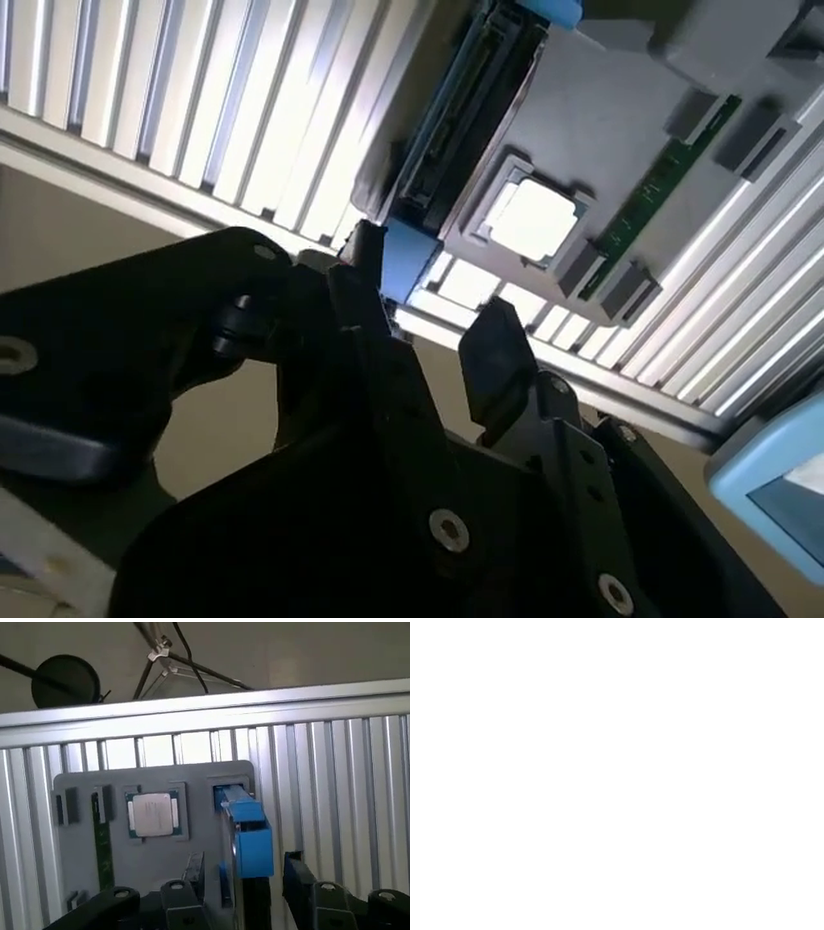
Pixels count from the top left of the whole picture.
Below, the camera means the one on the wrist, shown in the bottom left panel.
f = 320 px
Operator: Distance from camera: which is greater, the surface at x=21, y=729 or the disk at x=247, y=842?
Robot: The surface at x=21, y=729.
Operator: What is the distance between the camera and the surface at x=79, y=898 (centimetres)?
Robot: 33 cm.
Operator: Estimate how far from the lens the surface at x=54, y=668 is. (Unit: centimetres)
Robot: 112 cm.
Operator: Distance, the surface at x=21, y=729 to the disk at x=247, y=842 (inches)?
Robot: 11 in.
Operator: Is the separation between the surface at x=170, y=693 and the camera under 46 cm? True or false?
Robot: False.
